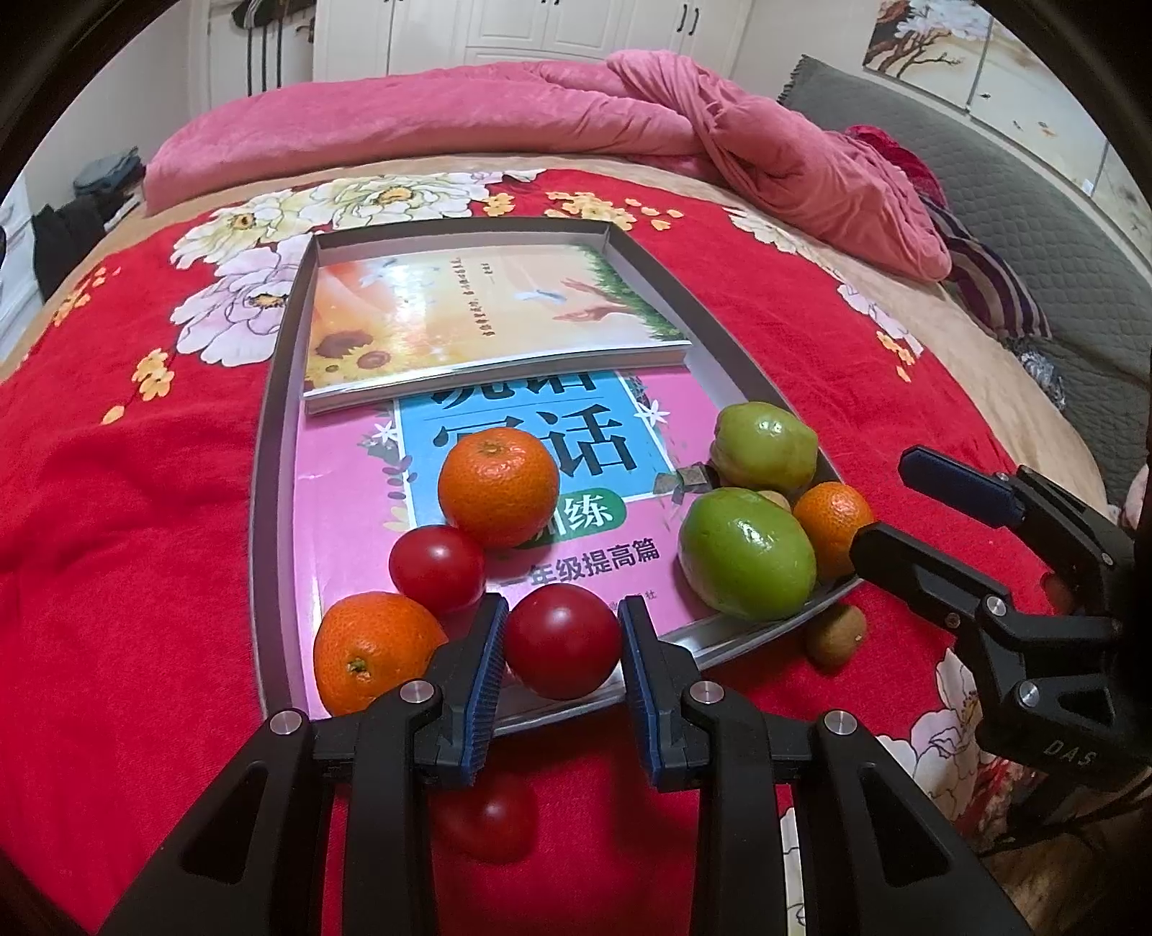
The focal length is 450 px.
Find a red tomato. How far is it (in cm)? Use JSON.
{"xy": [561, 635], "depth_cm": 10.2}
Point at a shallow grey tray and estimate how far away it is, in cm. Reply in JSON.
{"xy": [718, 362], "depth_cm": 23.3}
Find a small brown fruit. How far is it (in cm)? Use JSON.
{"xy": [834, 638], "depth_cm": 14.6}
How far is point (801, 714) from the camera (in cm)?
14.1
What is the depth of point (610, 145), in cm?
54.8
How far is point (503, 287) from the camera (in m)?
0.247
